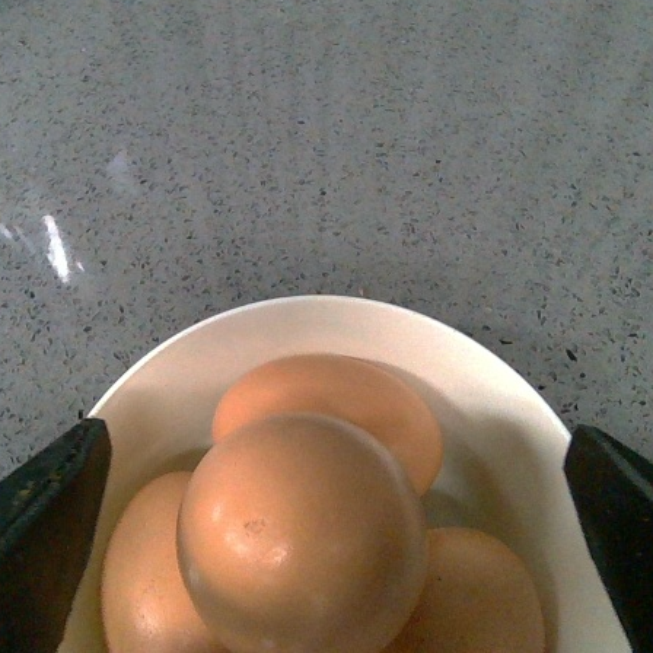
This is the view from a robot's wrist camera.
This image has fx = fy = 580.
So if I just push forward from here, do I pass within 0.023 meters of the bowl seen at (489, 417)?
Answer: nope
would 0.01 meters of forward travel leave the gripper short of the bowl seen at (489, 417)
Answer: yep
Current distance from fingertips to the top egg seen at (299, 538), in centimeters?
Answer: 2.1 centimeters
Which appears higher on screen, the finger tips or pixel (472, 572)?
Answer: the finger tips
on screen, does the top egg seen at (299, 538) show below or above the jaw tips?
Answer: below
